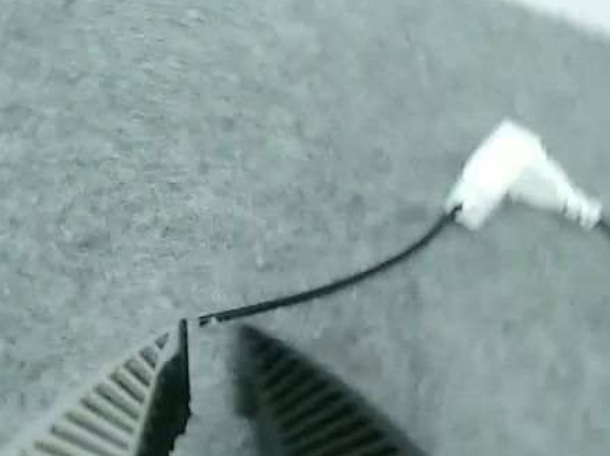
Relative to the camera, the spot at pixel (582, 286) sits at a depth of 0.299 m.
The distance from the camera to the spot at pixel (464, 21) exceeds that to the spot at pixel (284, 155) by 0.112 m.
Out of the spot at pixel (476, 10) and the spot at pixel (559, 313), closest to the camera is the spot at pixel (559, 313).
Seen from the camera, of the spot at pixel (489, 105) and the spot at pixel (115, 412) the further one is the spot at pixel (489, 105).
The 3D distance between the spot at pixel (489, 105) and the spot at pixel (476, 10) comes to 0.090 m.
